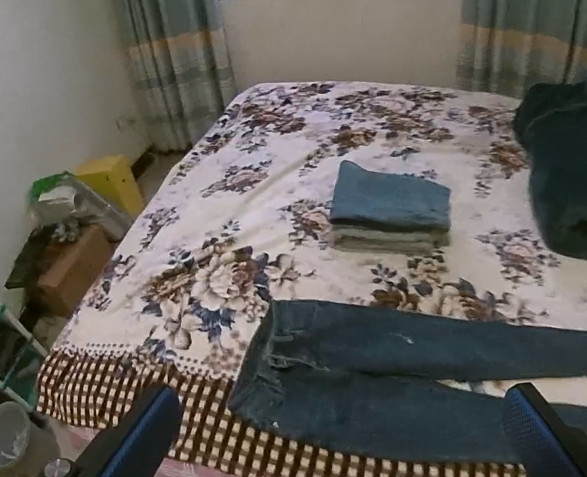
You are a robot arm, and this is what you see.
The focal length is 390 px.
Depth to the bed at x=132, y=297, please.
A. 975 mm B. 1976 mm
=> A
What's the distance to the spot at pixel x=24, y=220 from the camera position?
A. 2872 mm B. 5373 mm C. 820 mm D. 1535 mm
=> D
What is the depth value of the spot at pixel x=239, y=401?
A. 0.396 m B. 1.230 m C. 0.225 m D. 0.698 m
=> D
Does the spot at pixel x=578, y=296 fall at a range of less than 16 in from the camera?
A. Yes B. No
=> B
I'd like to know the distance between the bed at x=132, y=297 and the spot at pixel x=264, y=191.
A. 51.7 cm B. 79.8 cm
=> A
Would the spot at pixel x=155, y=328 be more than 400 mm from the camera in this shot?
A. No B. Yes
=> B
